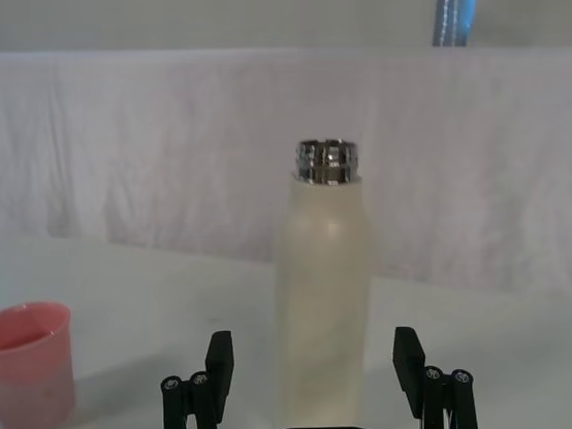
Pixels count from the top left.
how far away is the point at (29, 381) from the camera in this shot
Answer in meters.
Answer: Approx. 0.300 meters
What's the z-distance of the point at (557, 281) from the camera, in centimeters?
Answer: Approx. 55.5 centimeters
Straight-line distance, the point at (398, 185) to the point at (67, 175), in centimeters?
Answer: Approx. 58.7 centimeters
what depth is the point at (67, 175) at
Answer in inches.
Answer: Approx. 29.6 inches
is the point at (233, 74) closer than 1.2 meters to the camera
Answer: Yes
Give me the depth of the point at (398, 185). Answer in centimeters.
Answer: Approx. 57.8 centimeters
